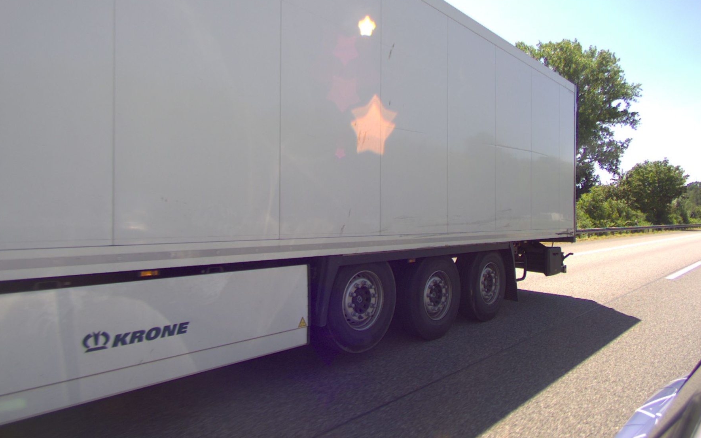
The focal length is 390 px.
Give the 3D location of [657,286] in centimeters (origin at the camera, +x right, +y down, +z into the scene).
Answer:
(648, 137, 860)

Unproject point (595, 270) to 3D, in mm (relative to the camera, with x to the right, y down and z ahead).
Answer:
(6669, 1345, 11053)

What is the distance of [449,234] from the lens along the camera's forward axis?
15.7 feet

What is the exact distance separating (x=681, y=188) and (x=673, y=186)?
1.23m

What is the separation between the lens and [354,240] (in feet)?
11.8

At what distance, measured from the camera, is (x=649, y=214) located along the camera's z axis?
51.4 m

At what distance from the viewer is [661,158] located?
174ft

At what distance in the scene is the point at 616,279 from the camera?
9.50m

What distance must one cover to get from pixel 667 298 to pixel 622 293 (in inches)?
26.2

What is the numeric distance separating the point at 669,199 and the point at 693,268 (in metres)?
55.2

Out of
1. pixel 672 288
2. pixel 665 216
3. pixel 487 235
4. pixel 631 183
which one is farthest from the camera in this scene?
pixel 665 216

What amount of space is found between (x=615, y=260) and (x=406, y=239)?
1256 centimetres

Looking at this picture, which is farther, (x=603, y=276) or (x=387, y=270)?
(x=603, y=276)

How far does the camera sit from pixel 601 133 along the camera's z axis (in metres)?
80.8

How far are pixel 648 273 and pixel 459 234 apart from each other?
28.0 feet

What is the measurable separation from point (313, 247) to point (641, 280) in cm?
921

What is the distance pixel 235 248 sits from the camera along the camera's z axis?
277 cm

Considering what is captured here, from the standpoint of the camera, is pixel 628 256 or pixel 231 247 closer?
pixel 231 247

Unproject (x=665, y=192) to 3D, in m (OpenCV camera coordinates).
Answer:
(40.79, -3.33, 52.70)

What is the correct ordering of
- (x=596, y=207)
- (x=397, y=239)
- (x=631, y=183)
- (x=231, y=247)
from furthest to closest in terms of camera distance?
1. (x=631, y=183)
2. (x=596, y=207)
3. (x=397, y=239)
4. (x=231, y=247)

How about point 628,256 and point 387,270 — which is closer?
point 387,270

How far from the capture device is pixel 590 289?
26.7 feet

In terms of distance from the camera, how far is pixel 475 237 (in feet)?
17.1
